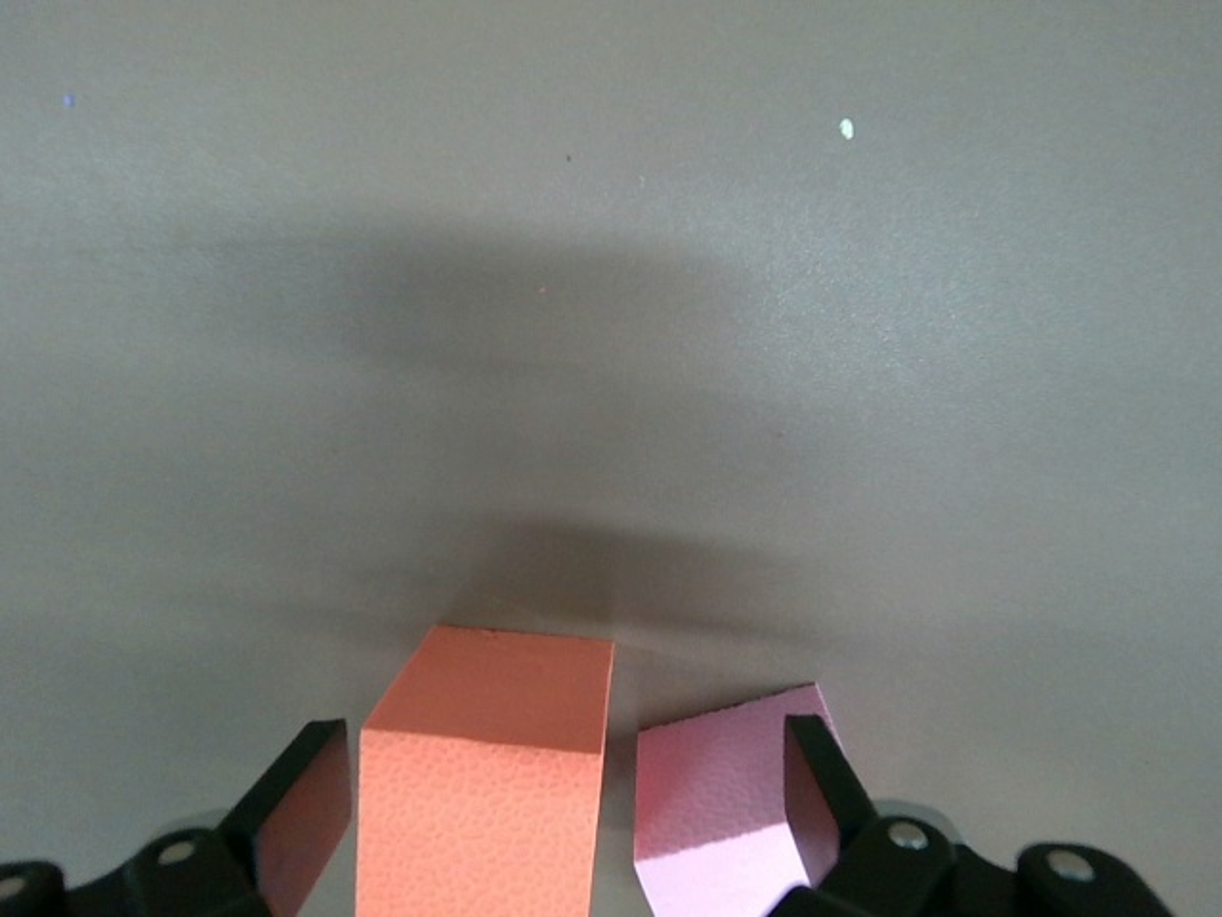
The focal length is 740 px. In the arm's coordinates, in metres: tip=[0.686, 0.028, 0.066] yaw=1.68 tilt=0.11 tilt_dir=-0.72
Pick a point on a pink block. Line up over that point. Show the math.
Pink block: at (726, 803)
Going straight down, the gripper lands at: (595, 616)
Error right in the picture ≈ 0.037 m
Error up in the picture ≈ -0.037 m
Picture right, in the arm's axes = (cos(yaw), sin(yaw)) = (cos(1.68), sin(1.68)) = (-0.109, 0.994)
Picture up, in the arm's axes = (-sin(yaw), cos(yaw)) = (-0.994, -0.109)
Move = error right · picture right + error up · picture up = 0.037 · (-0.109, 0.994) + (-0.037) · (-0.994, -0.109) = (0.033, 0.041) m
Goal = tip + move = (0.686, 0.028) + (0.033, 0.041) = (0.719, 0.069) m
Length of the move = √(0.033² + 0.041²) = 0.053 m
Lined up already (within 0.02 m)? 0.053 ≥ 0.02, so no
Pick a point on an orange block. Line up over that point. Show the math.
Orange block: at (487, 776)
Going straight down, the gripper lands at: (595, 616)
Error right in the picture ≈ -0.021 m
Error up in the picture ≈ -0.018 m
Picture right, in the arm's axes = (cos(yaw), sin(yaw)) = (cos(1.68), sin(1.68)) = (-0.109, 0.994)
Picture up, in the arm's axes = (-sin(yaw), cos(yaw)) = (-0.994, -0.109)
Move = error right · picture right + error up · picture up = -0.021 · (-0.109, 0.994) + (-0.018) · (-0.994, -0.109) = (0.020, -0.019) m
Goal = tip + move = (0.686, 0.028) + (0.020, -0.019) = (0.706, 0.009) m
Length of the move = √(0.020² + (-0.019)²) = 0.028 m
Lined up already (within 0.02 m)? 0.028 ≥ 0.02, so no
